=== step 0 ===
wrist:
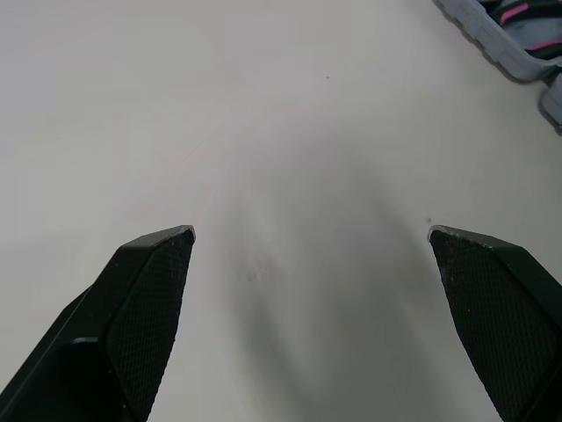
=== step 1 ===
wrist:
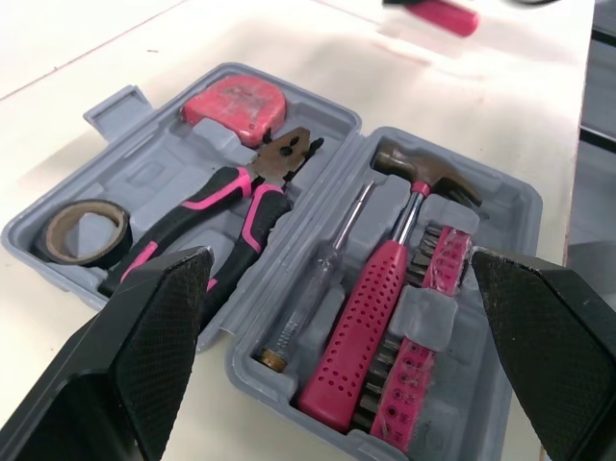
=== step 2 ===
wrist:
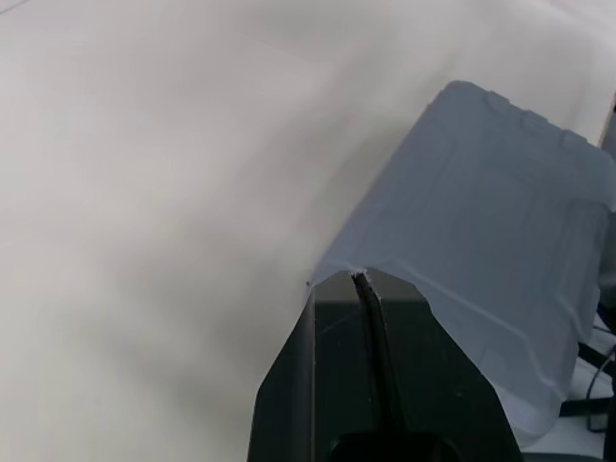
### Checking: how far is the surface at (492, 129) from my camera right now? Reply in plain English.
Depth: 27.7 cm.

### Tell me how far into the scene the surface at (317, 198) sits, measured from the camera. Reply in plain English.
Somewhere near 26.9 cm.

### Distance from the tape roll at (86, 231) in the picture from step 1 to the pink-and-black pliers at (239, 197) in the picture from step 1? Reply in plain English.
Close to 8.3 cm.

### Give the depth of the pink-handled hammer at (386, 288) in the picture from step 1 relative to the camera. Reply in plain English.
About 19.4 cm from the camera.

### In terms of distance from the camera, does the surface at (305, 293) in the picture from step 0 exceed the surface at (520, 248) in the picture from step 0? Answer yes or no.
Yes.

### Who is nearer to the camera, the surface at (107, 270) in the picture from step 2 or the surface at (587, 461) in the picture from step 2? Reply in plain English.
The closer one is the surface at (107, 270) in the picture from step 2.

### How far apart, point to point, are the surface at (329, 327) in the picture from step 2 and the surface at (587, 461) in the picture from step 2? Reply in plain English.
It's about 32.0 cm.

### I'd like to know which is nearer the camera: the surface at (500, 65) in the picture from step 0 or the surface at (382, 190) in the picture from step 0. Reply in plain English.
The surface at (382, 190) in the picture from step 0, it seems.

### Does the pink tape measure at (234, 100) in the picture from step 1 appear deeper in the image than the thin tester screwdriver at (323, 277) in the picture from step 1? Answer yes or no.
Yes.

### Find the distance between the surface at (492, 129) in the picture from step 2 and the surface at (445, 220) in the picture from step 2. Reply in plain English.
It comes to 8.1 cm.

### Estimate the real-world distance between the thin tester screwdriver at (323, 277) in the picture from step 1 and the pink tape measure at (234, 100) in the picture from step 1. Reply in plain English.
Roughly 14.3 cm in a straight line.

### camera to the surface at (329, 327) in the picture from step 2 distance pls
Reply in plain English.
7.0 cm from the camera.

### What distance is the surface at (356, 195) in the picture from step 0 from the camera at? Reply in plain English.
I'd say 19.5 cm.

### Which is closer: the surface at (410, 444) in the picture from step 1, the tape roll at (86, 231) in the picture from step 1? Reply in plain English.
The surface at (410, 444) in the picture from step 1, by the look of it.

